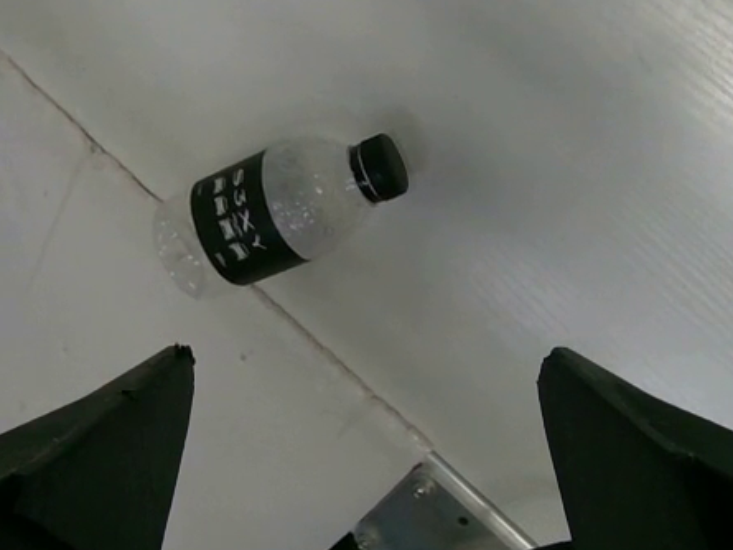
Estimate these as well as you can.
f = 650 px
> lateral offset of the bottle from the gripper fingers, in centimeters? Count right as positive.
-4.4
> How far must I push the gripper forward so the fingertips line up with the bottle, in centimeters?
14.3
